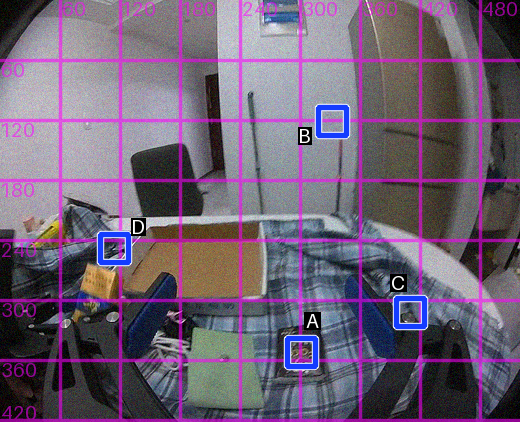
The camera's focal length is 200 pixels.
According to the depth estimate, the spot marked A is 160 mm from the camera.
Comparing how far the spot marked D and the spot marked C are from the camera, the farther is the spot marked D.
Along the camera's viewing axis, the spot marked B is 1171 mm out.
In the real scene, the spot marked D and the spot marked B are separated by 1356 mm, point to point.
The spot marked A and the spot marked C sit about 163 mm from each other.
